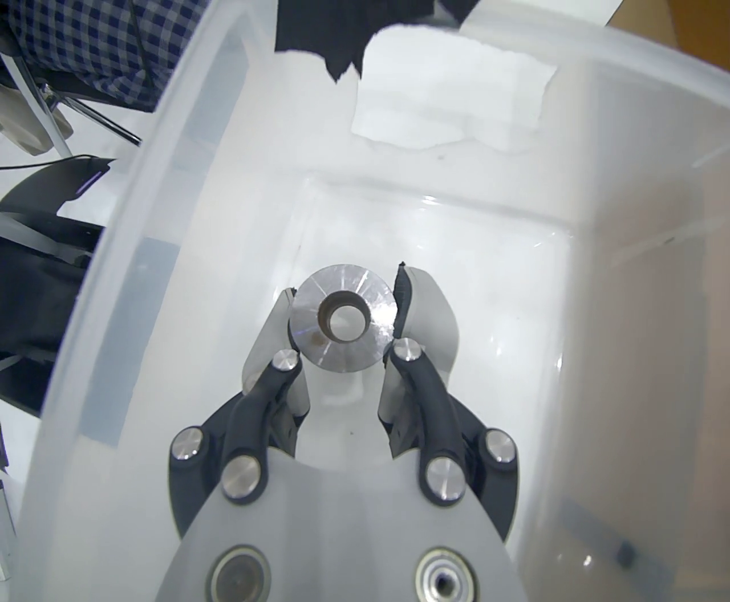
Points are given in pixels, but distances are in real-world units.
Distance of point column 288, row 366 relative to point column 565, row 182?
155mm
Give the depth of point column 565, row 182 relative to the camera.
129mm
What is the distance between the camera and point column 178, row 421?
152mm
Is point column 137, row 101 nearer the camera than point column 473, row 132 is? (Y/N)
N
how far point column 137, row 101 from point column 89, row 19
98mm
